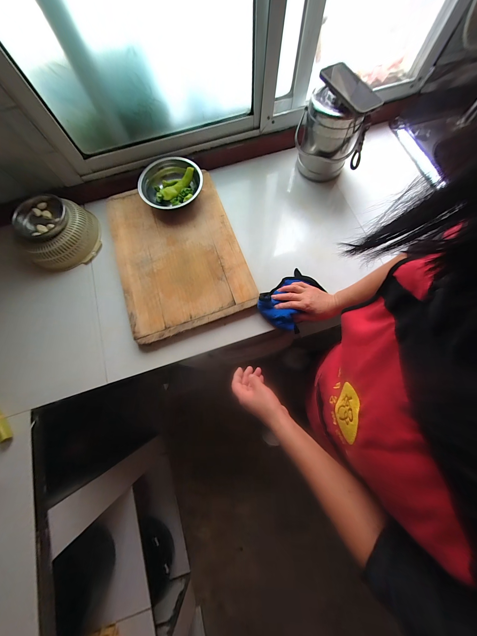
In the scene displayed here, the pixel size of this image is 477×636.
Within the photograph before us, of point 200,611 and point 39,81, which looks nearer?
point 39,81

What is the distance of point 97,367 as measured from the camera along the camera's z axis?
58.1 centimetres

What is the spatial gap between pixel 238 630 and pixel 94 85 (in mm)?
2108

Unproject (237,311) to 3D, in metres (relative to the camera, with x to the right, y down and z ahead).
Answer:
(0.000, -0.019, 0.574)

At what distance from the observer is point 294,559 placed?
125.3 centimetres

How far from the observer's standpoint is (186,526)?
114.7cm

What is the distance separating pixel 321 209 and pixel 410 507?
804 millimetres

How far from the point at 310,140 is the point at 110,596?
1.564 meters

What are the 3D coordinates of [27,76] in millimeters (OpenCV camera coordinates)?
(-451, -520, 465)

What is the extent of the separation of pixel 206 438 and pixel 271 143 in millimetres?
1418

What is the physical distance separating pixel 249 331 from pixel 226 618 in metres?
1.460

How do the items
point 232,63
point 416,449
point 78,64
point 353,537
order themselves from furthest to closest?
point 232,63
point 78,64
point 353,537
point 416,449

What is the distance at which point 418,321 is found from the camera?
22.0 centimetres

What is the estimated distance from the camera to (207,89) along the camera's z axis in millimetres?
826

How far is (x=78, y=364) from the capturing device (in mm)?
586

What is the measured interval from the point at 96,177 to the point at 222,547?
67.73 inches

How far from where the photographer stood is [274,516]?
1.299 metres

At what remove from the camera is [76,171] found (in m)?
0.651

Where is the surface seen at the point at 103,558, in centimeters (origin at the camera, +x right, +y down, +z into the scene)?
(-46.0, 81.8, 79.9)

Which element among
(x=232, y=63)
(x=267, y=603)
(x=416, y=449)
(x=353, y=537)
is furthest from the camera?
(x=267, y=603)

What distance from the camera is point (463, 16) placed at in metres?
0.554

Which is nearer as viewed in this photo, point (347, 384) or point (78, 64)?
point (347, 384)

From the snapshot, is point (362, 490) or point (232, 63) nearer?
point (362, 490)
